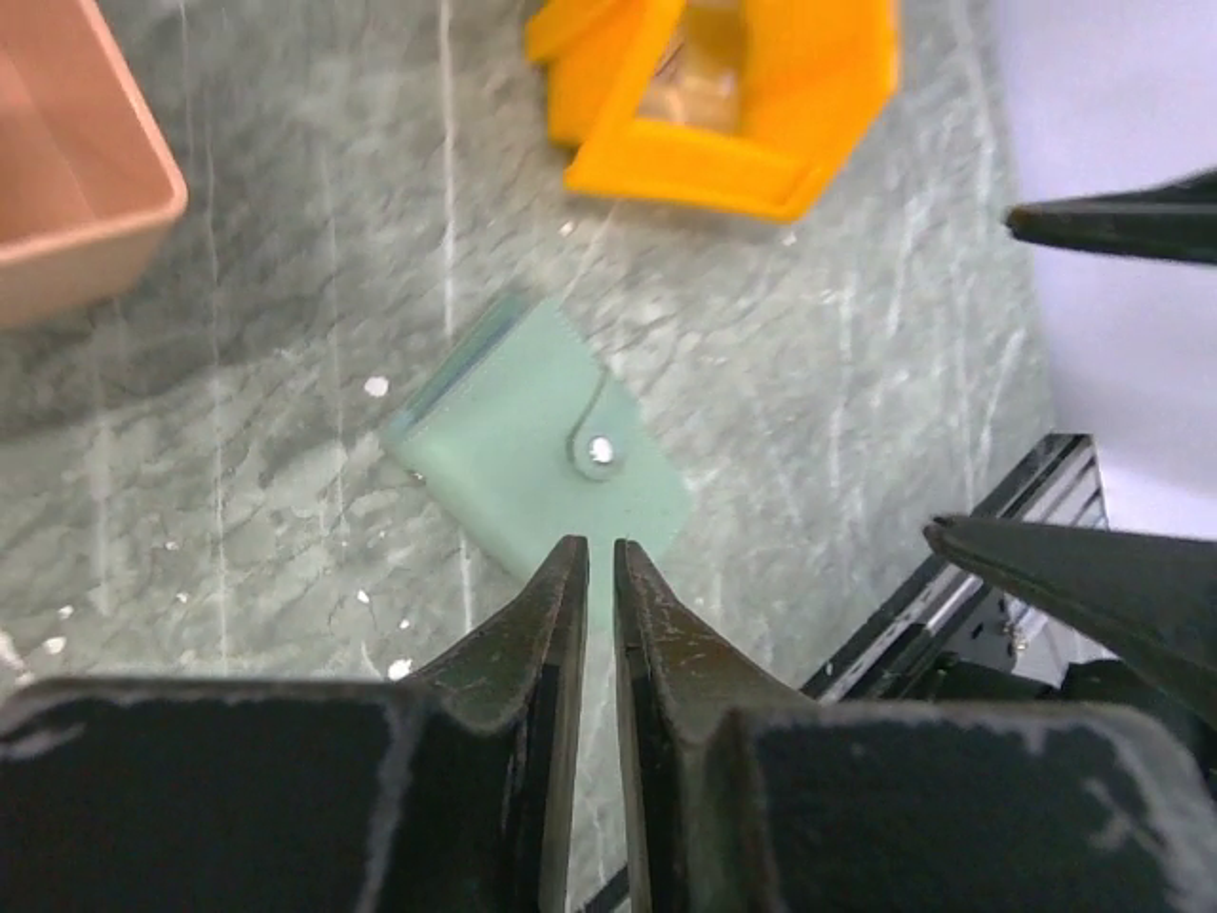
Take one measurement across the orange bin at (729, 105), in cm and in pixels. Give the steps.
Actual size ≈ 12.8 cm
Edges: (548, 110), (879, 110)
Size in pixels = 879 − 548 = 331 px
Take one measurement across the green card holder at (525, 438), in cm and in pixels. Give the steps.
Actual size ≈ 7.7 cm
Edges: (473, 540), (624, 390)
Size in pixels = √((624 − 473)² + (540 − 390)²) = 213 px
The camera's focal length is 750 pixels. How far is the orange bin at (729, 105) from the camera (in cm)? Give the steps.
Distance from the camera = focal length × actual size / size in pixels = 750 × 12.8 / 331 = 29.0 cm
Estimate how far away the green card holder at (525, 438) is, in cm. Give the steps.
Distance from the camera = focal length × actual size / size in pixels = 750 × 7.7 / 213 = 27.1 cm
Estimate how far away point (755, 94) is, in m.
0.321
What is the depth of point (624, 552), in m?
0.138
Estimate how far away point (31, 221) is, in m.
0.187
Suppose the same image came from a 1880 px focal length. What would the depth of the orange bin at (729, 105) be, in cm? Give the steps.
Distance from the camera = focal length × actual size / size in pixels = 1880 × 12.8 / 331 = 72.7 cm
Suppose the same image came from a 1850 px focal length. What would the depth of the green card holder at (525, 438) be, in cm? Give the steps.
Distance from the camera = focal length × actual size / size in pixels = 1850 × 7.7 / 213 = 66.9 cm
